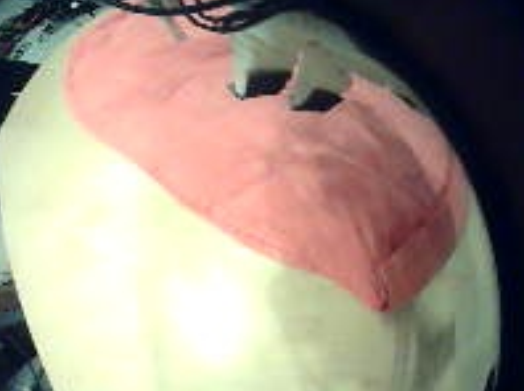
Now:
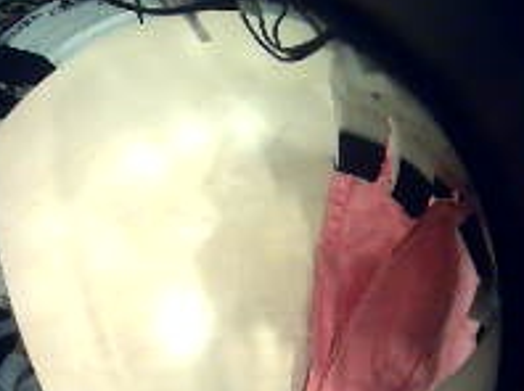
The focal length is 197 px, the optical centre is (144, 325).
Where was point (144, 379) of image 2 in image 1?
[48, 215]
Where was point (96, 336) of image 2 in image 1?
[31, 207]
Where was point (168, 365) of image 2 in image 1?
[55, 195]
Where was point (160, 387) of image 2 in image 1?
[54, 214]
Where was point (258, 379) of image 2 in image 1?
[92, 165]
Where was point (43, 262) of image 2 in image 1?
[14, 185]
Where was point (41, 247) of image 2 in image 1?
[14, 178]
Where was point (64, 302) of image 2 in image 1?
[20, 199]
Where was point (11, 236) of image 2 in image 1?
[4, 183]
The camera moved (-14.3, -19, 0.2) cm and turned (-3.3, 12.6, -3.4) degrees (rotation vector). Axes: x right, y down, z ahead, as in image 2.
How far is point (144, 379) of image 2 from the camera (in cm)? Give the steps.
Match in image 1: (48, 215)
Lens distortion: too large to triangulate
Depth ≈ 16.0 cm
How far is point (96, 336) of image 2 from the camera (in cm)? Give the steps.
Match in image 1: (31, 207)
Lens distortion: too large to triangulate
Depth ≈ 16.8 cm
